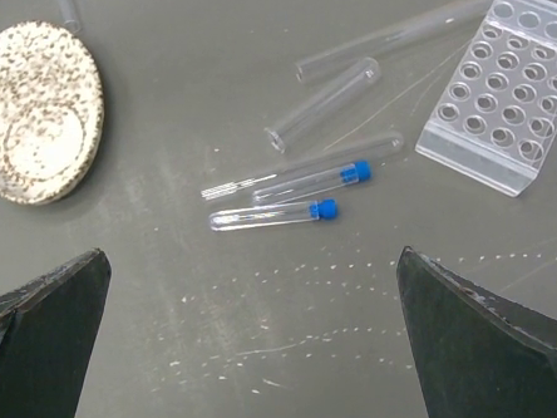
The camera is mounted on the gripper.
Operator: Is the wider test tube at [363, 74] at a distance of less than 13 centimetres from the tips of the gripper fingers? Reply YES or NO.
Robot: NO
Operator: Do you need to move left to be aligned with the long thin tube at [458, 13]? Reply YES or NO.
Robot: NO
Operator: Does the TCP fall short of the long thin tube at [458, 13] after 10 centimetres along its heading? Reply YES or NO.
Robot: YES
Operator: How far past the fingertips, in the pointing direction, is the speckled plate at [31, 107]?
Robot: 22.6 centimetres
Operator: To get my fingers lined up with the speckled plate, which way and how far do I move sideways?
Robot: 18.1 centimetres to the left
